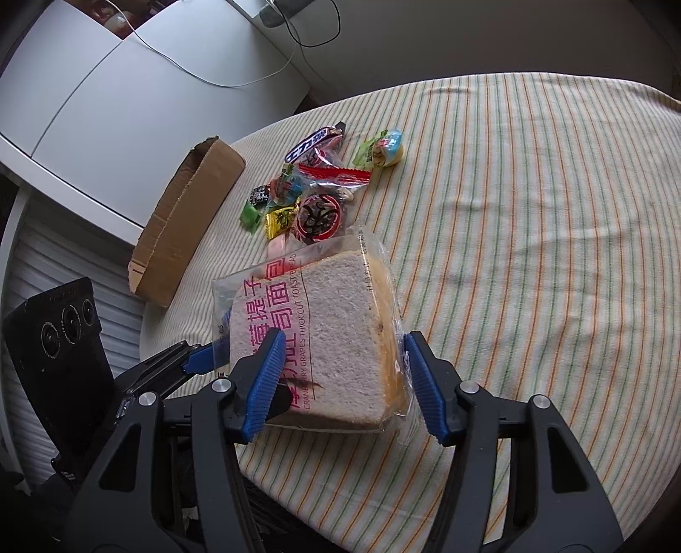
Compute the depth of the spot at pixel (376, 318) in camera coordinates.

Roughly 4.0 inches.

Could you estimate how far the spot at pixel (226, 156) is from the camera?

It's roughly 12.5 inches from the lens.

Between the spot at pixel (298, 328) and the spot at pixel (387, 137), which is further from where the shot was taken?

Farther: the spot at pixel (387, 137)

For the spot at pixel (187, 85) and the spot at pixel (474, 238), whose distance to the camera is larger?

The spot at pixel (187, 85) is further.

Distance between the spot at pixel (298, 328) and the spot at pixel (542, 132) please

8.1 inches

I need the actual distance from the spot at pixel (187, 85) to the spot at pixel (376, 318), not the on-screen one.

Just about 25.0 inches.

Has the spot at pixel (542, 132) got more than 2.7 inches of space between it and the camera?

Yes

